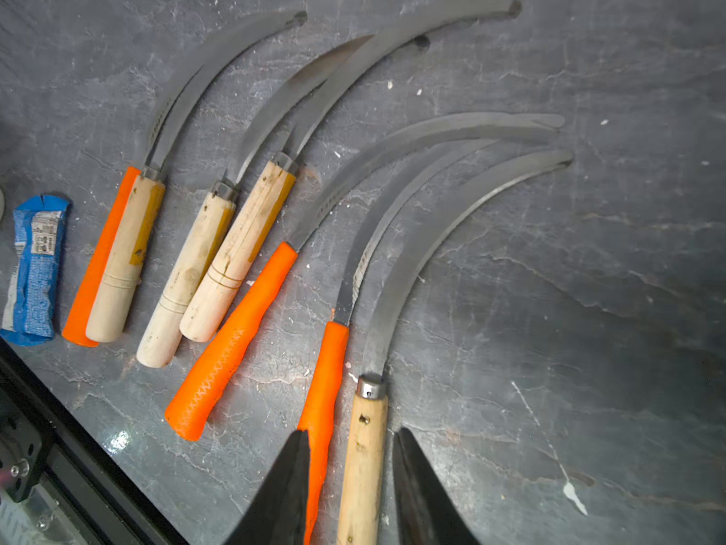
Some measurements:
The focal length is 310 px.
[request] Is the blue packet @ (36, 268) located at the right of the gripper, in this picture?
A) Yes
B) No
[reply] B
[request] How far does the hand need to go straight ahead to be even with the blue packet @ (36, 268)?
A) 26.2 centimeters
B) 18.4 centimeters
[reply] B
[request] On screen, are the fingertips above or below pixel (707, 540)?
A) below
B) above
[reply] B
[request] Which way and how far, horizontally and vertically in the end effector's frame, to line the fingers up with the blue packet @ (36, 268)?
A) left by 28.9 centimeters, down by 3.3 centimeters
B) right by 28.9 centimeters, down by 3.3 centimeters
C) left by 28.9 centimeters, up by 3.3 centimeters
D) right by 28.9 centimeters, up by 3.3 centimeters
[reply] A
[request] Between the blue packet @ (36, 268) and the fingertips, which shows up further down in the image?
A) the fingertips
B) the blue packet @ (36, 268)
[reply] A
